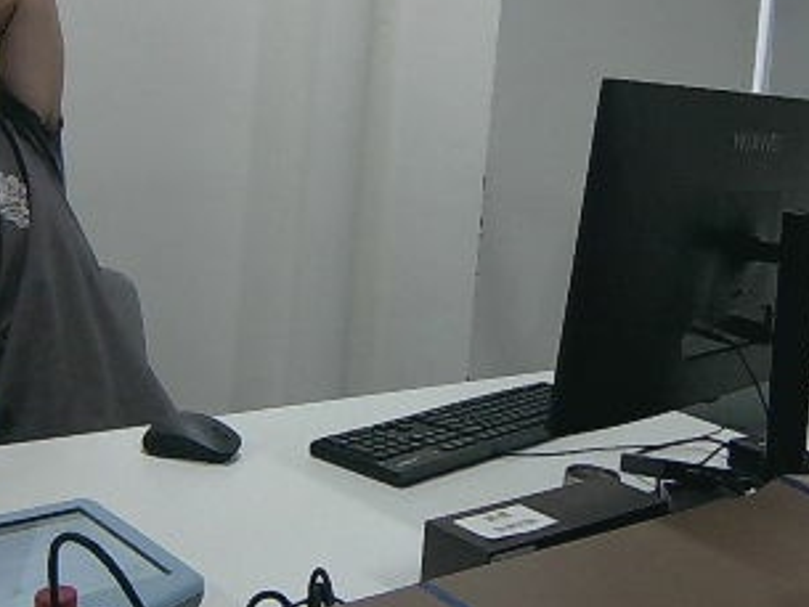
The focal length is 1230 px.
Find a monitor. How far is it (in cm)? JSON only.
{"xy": [696, 173], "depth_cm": 117.3}
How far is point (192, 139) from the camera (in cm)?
275.6
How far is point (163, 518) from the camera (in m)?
1.146
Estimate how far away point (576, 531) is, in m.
1.039
